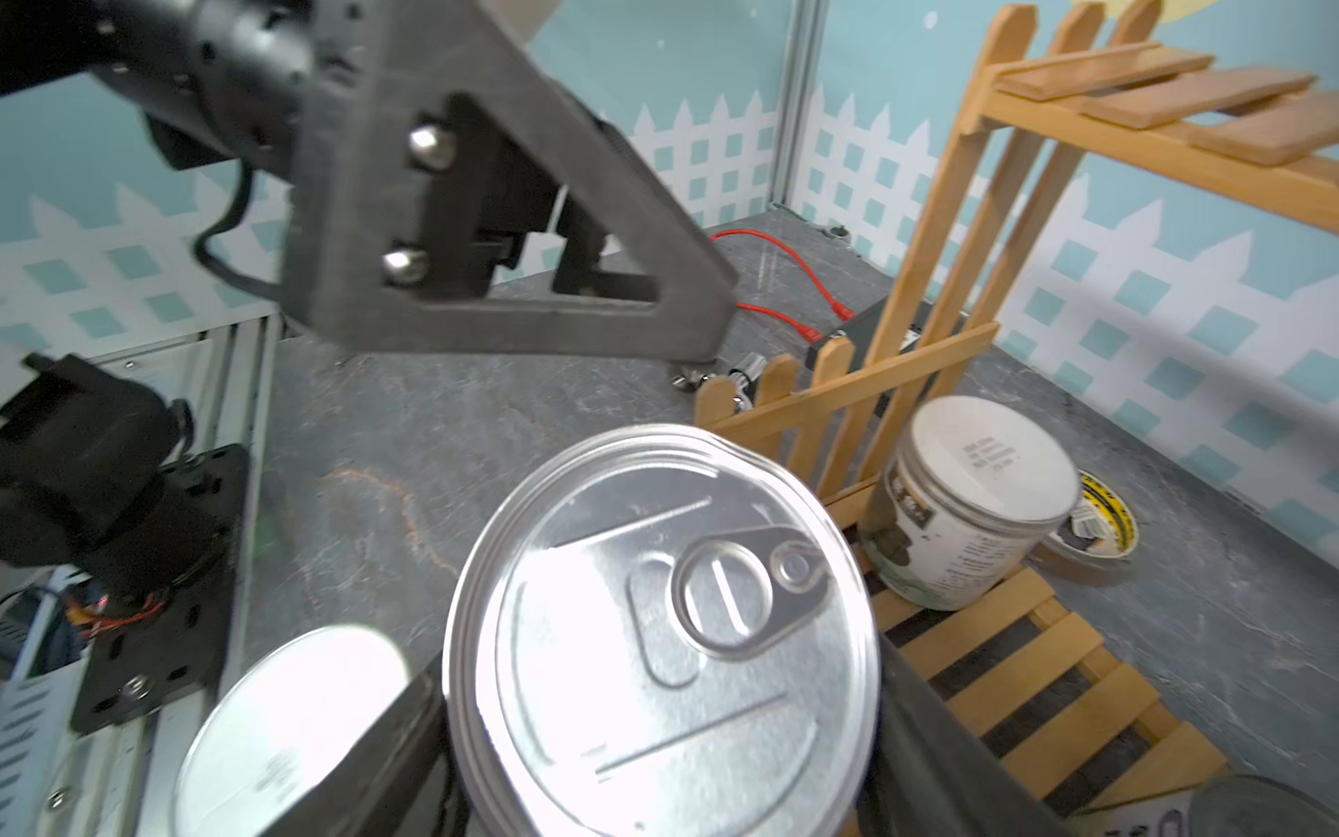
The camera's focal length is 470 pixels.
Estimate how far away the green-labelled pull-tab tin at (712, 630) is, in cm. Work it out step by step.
Real span ≈ 7.2 cm
Endpoints: (445, 630), (876, 630)
Span in the image = 876 - 445 = 431 px
Distance from the camera = focal length · real span / span in the image = 470 · 7.2 / 431 = 7.9 cm
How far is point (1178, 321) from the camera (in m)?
0.413
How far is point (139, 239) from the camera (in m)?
0.464
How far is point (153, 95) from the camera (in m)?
0.134
